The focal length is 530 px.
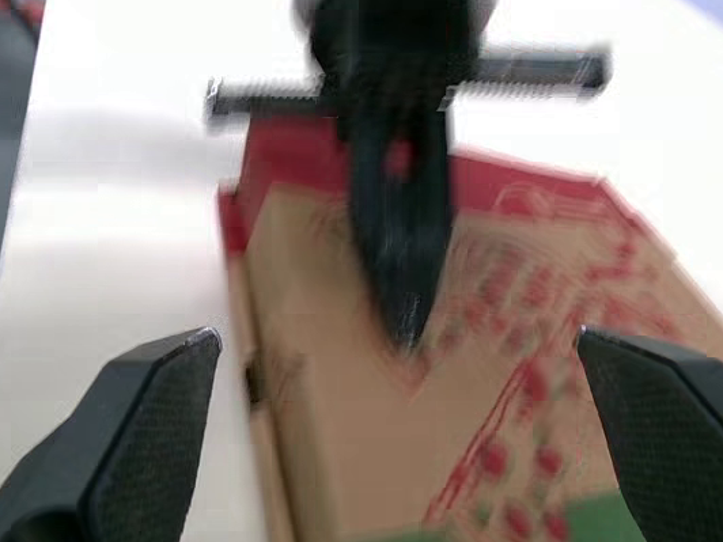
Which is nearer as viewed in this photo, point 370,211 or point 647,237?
point 370,211

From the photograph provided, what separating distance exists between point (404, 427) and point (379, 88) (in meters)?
0.096

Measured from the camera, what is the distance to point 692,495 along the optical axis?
0.223 ft

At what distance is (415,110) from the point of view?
0.162 m

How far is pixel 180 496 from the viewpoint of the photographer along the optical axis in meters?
0.078

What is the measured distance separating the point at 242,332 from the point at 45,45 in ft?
1.137

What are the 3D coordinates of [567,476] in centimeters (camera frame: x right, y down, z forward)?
(6.2, 6.2, 15.8)

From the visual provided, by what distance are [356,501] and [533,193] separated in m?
0.197

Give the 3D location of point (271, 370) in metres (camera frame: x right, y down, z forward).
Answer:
(-0.028, 0.030, 0.161)

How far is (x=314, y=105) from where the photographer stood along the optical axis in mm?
183

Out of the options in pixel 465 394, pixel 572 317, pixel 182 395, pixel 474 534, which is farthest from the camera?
pixel 572 317

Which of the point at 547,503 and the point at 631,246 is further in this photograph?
the point at 631,246

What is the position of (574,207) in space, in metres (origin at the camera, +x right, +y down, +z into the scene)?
(0.111, -0.033, 0.281)

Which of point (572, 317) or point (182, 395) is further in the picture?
point (572, 317)

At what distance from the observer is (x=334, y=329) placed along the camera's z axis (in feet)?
0.538

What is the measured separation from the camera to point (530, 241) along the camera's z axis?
9.62 inches

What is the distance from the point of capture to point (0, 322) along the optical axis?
0.780 feet

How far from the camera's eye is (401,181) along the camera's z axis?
0.536 feet

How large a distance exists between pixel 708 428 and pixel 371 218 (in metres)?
0.107

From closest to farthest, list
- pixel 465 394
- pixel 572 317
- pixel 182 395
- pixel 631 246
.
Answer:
pixel 182 395
pixel 465 394
pixel 572 317
pixel 631 246

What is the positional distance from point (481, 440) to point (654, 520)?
8.1 centimetres

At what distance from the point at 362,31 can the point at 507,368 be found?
0.115m

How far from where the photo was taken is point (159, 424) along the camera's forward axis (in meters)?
0.071
